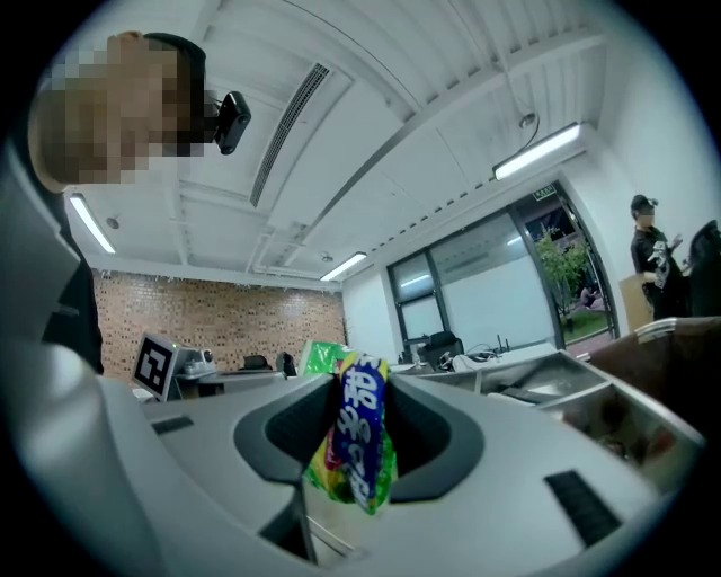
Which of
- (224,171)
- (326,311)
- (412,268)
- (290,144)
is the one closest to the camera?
(290,144)

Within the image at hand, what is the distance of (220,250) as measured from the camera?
8.169 feet

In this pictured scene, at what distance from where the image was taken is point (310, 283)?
3917 mm

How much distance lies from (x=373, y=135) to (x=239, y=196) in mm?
1672

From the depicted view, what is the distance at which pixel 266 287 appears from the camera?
10.931ft

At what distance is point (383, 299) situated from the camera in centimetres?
346.9

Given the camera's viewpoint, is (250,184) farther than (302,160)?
Yes

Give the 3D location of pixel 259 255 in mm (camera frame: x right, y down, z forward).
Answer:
(-1619, -521, 2531)

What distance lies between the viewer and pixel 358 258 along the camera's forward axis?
2.828m

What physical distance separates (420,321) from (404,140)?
285.8 cm

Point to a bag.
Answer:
(358, 444)

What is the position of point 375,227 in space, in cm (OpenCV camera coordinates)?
(28.8, -104.2, 285.4)

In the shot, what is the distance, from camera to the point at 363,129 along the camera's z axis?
3.331 ft

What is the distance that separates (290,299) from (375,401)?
3.847m

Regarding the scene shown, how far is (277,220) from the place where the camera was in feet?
5.884

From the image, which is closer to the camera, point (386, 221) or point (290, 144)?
point (290, 144)

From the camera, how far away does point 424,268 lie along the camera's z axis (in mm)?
3176

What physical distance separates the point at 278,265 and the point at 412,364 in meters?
2.995
